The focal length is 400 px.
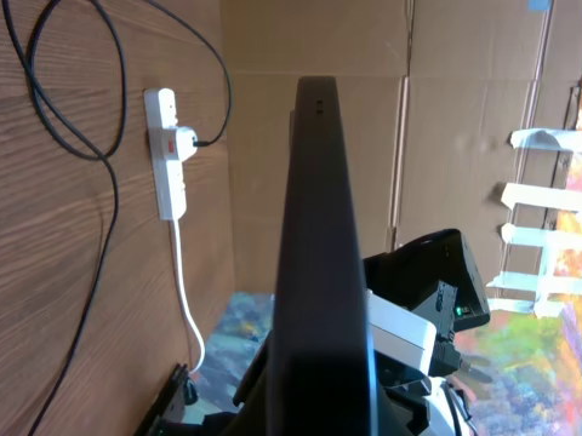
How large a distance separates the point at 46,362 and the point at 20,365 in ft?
0.12

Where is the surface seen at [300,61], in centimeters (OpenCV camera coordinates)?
(2.3, -37.4, 93.9)

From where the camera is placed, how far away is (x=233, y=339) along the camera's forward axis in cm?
121.6

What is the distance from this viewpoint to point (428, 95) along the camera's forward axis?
3.006 feet

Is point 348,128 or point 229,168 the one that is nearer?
point 348,128

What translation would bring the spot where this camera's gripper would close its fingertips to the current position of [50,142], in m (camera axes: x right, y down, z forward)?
(-0.250, -0.111, 0.324)

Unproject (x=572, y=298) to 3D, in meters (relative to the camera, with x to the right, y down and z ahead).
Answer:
(0.800, 0.229, 1.046)

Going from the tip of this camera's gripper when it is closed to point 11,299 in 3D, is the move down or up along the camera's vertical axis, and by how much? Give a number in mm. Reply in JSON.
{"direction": "down", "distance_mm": 41}

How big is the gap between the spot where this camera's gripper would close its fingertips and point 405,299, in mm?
173

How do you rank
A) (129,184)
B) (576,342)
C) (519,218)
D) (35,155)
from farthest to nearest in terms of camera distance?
(576,342) > (519,218) > (129,184) > (35,155)

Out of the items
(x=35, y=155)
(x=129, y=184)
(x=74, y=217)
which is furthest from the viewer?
(x=129, y=184)

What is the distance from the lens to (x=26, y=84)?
1.269ft

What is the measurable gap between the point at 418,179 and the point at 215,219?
1.692 ft

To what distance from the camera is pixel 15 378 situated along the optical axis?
0.39 metres

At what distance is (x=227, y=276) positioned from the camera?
1060mm

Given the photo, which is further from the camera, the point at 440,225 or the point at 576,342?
the point at 576,342

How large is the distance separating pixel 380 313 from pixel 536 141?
95.8 cm

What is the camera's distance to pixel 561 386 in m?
1.14

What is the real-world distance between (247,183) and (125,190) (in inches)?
20.19

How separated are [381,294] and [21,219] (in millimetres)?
338

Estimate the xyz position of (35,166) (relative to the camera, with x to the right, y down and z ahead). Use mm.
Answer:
(-246, -50, 402)

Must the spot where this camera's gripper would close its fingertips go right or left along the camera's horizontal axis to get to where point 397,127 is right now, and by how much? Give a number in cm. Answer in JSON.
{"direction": "right", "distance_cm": 25.4}

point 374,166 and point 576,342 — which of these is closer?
point 374,166

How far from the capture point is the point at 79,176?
1.529 feet

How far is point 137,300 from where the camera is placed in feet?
1.98

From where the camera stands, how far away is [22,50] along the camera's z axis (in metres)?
0.38

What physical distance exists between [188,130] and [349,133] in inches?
18.42
